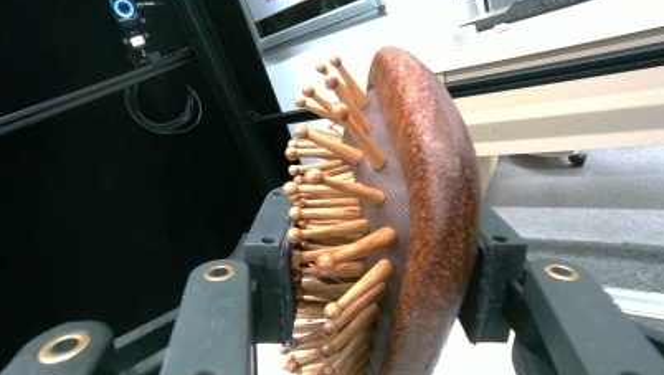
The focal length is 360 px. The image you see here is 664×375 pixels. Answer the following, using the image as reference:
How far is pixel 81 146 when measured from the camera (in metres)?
1.143

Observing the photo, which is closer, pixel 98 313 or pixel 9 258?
pixel 9 258

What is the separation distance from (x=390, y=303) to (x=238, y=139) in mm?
1440

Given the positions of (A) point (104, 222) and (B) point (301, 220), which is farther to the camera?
(A) point (104, 222)

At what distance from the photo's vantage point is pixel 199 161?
145.6 centimetres

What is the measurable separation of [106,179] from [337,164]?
4.364 feet

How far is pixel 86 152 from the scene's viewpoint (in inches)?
45.48

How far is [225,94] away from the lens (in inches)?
53.36

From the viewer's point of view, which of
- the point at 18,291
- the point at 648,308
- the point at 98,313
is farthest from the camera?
the point at 98,313

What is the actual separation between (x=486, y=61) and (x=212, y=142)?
106.5cm

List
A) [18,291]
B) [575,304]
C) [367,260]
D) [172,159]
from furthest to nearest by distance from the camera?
[172,159]
[18,291]
[367,260]
[575,304]

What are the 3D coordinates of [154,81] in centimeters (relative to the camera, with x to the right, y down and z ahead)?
(-64.5, -38.5, 130.9)

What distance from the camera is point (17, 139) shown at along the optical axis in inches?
39.82

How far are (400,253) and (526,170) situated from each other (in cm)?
190.4

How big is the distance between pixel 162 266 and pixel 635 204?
1803 mm

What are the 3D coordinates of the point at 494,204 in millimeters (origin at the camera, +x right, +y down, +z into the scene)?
(736, 75, 1611)

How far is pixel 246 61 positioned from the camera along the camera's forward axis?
1.340 m

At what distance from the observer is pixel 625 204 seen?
1342 millimetres

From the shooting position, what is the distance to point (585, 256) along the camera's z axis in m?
1.201

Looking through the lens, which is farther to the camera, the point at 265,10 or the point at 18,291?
the point at 265,10

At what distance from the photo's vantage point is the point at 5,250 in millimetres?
1009

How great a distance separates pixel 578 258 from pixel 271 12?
1440mm

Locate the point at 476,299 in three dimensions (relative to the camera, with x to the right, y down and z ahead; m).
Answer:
(0.034, 0.027, 0.084)
